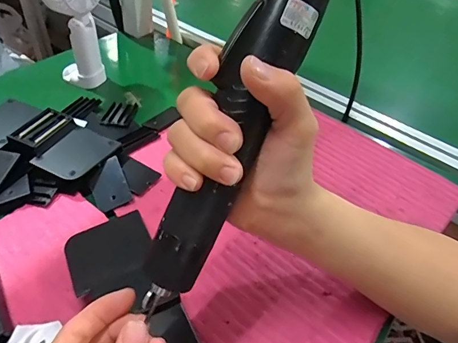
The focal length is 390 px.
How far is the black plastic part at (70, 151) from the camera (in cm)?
42.7
